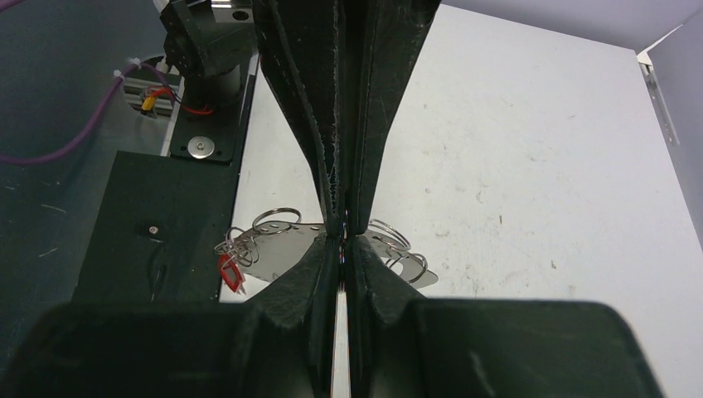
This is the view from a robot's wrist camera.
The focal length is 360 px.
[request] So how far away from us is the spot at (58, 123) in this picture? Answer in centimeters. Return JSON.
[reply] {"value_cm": 39.5}
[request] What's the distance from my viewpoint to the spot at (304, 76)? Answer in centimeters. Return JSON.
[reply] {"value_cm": 9.6}
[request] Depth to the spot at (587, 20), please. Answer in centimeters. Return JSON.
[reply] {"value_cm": 66.0}
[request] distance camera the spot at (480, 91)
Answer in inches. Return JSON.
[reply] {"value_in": 22.3}
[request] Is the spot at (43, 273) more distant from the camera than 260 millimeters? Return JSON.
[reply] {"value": true}
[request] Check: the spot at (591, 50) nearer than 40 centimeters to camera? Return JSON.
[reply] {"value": false}
